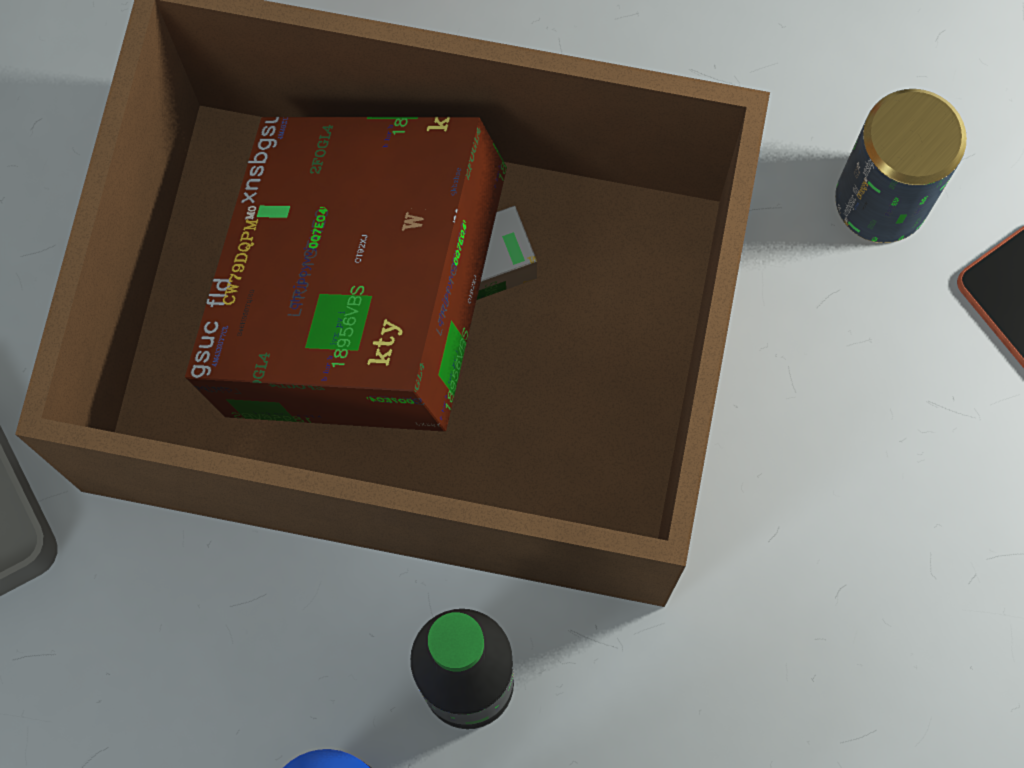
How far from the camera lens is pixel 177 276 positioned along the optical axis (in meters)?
1.30

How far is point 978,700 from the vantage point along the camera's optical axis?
1.23 metres

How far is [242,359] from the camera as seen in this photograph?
1.17 metres

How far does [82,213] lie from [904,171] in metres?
0.51

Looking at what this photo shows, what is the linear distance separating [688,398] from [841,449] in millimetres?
142

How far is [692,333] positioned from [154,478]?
0.38 m

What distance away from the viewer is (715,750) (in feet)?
4.00

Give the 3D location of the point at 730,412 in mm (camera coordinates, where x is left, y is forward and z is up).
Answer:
(-149, 1276, -19)

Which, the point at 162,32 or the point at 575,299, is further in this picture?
the point at 575,299

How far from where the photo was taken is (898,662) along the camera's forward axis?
1232 millimetres

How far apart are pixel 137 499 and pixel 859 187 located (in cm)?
52.3

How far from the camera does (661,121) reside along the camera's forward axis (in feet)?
3.93

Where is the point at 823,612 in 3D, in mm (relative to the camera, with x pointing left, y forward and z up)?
(-206, 1241, -151)

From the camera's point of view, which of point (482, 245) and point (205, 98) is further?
point (205, 98)

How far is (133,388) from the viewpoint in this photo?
128.0 cm

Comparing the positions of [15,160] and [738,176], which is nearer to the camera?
[738,176]

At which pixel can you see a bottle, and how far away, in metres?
(463, 668), 1.011 metres

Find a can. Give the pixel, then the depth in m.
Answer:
(900, 165), 1.191 m

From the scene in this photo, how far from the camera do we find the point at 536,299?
1.29 metres
